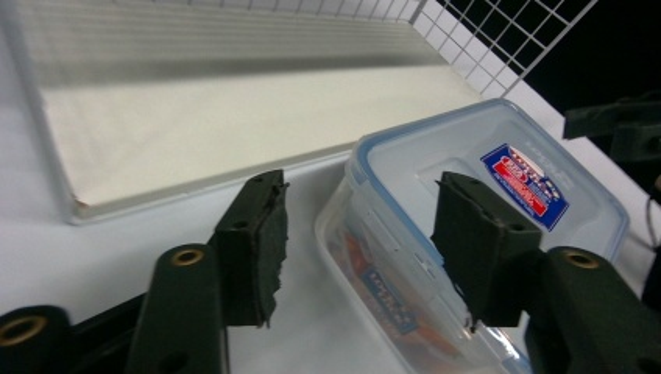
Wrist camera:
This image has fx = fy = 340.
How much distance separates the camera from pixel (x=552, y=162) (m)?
about 0.228 metres
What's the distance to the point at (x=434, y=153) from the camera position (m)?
about 0.178 metres
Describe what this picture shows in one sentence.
Dark gripper fingers are open near a clear lidded food container on a white surface, with a flat off-white board and a white wire grid behind.
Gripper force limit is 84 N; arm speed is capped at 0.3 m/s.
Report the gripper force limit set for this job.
84 N
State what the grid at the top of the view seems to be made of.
White-coated metal wire
